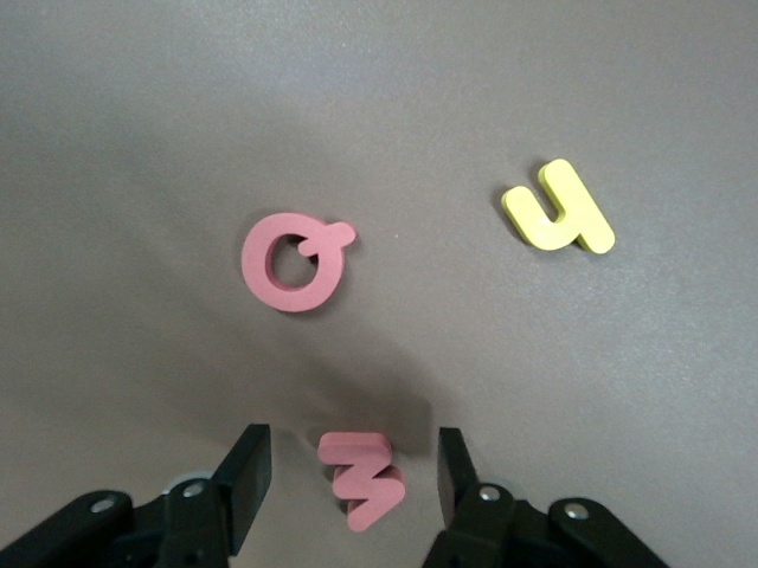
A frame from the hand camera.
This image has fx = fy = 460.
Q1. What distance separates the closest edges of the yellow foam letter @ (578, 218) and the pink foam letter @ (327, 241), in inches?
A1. 1.8 in

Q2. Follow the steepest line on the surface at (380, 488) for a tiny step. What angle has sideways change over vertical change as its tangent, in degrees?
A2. 88°

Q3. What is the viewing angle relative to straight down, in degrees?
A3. 8°

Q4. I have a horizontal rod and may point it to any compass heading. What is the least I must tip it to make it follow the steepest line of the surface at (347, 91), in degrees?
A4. 0°

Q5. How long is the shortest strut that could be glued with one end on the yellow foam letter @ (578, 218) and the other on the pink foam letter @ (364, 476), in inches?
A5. 3.2 in

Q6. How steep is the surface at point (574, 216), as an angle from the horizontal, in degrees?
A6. 1°

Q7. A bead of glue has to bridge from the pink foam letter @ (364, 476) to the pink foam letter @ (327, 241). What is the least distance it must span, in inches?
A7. 1.8 in

